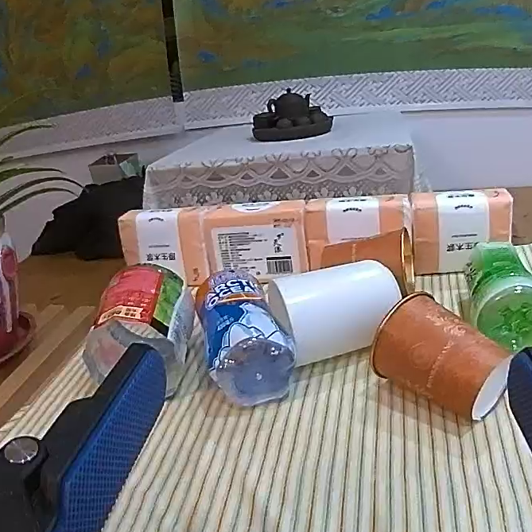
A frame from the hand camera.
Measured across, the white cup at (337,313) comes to 7.0 cm.
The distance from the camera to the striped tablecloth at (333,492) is 26.1 cm.
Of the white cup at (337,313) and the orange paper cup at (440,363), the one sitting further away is the white cup.
